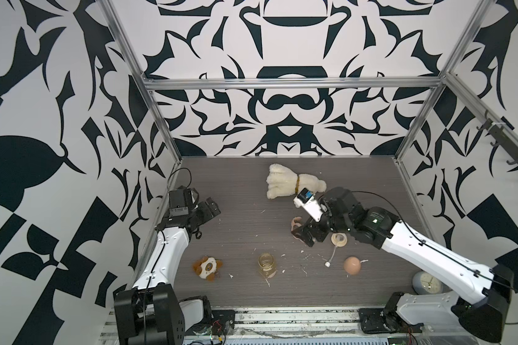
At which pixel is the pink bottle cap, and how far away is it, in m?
(352, 265), 0.841 m
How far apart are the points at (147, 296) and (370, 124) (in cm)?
109.4
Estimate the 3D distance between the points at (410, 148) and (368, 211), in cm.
83.1
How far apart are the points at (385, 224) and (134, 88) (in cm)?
101.7
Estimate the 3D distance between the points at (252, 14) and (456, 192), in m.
0.970
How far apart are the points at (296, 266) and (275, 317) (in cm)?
18.4
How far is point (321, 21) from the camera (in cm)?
79.3
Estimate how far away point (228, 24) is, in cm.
79.3
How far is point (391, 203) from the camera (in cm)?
56.2
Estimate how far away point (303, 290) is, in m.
0.828
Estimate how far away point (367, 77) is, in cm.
94.8
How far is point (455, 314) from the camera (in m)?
0.478
